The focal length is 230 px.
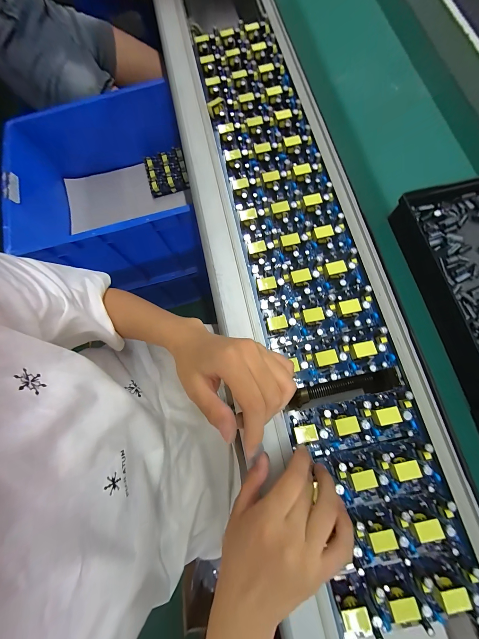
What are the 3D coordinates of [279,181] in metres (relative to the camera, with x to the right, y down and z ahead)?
(0.053, -0.184, 0.311)

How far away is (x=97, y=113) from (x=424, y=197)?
799 millimetres

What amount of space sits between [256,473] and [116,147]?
89.7 cm

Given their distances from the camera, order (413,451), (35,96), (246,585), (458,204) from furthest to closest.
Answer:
(35,96) → (458,204) → (413,451) → (246,585)

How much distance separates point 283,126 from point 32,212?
2.643 ft

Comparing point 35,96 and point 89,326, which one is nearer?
point 89,326

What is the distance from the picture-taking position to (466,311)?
243mm

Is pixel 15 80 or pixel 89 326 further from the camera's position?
pixel 15 80

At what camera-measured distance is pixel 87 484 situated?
0.19m

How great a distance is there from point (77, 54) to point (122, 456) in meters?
1.05

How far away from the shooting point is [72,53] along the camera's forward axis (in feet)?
2.16

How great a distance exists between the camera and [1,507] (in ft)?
0.45

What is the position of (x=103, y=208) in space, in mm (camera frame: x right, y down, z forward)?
(-504, -411, 865)

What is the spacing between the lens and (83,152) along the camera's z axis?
2.286ft

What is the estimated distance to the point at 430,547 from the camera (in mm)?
219

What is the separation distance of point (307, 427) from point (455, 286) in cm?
21.8

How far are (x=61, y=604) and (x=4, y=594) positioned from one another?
43 mm

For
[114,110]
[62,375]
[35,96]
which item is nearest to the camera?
[62,375]

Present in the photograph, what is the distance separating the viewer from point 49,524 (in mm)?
157

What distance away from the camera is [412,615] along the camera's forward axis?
19.5 centimetres

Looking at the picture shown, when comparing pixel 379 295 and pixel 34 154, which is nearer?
pixel 379 295

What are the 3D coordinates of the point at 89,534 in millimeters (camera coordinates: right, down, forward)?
(-114, 163, 178)

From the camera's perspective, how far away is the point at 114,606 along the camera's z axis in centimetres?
17.8
